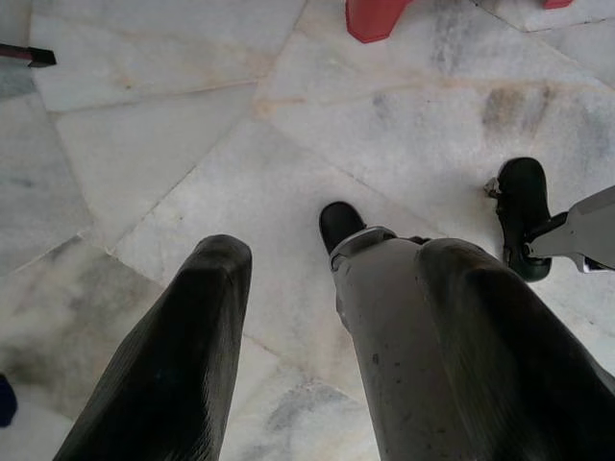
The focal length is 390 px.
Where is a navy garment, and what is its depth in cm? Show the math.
Position in the image: (7, 396)
Edges: (8, 383), (8, 424)
Span in the image = 424 - 383 = 41 px
True span ≈ 7.4 cm
Distance from the camera = focal length · true span / span in the image = 390 · 7.4 / 41 = 70.4 cm
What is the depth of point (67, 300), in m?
0.646
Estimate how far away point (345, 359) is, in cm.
64.7
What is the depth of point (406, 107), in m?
0.603
